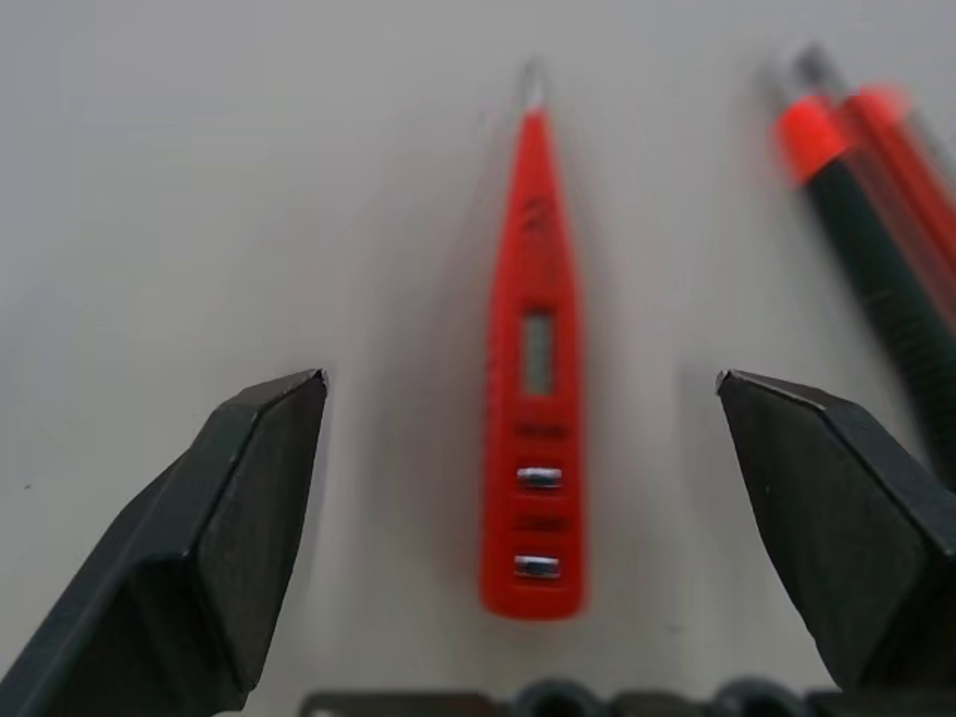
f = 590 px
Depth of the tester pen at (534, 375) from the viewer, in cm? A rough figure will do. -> 10 centimetres.
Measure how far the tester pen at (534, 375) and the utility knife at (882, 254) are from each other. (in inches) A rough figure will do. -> 3 inches.
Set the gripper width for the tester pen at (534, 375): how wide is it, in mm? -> 16 millimetres.
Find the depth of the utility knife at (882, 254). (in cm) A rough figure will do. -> 12 centimetres.
